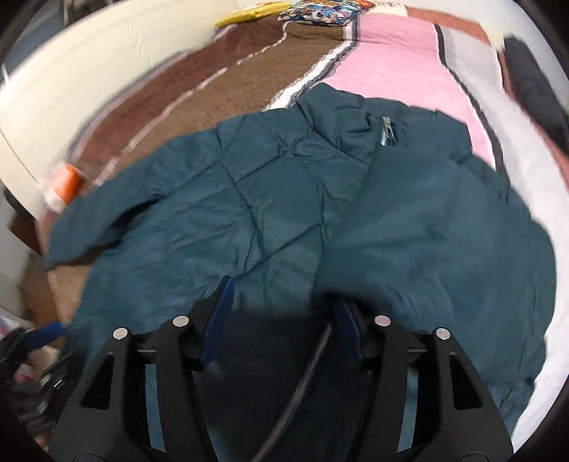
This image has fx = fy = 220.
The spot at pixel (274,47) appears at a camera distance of 62 cm.
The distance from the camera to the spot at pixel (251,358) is 12 cm.
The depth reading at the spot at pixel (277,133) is 23 cm.
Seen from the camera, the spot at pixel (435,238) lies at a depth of 13 cm.
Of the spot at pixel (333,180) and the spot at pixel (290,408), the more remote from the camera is the spot at pixel (333,180).
